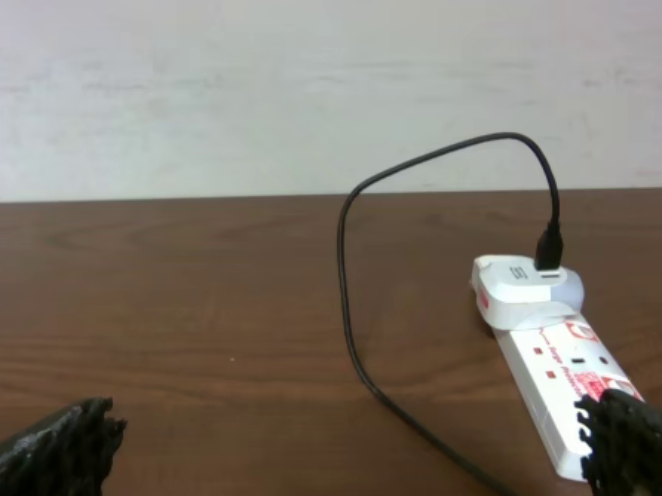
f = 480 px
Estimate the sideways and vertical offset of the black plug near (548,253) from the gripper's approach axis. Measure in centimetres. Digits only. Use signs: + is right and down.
(15, 6)
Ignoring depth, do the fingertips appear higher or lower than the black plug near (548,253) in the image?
lower
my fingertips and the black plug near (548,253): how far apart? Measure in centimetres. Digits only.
29
